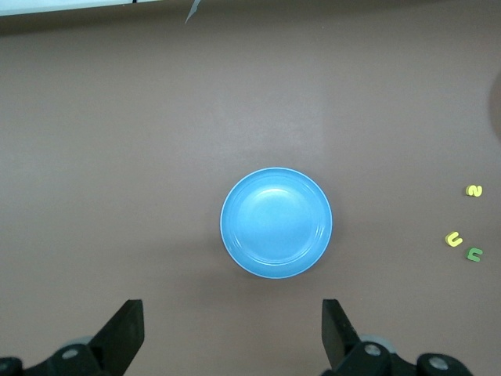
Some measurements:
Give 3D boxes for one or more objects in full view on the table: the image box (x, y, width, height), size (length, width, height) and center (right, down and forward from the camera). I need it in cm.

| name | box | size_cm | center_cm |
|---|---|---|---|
| blue plate | [220, 168, 113, 111] | [19.3, 19.1, 1.9] | [4.6, 6.3, 54.5] |

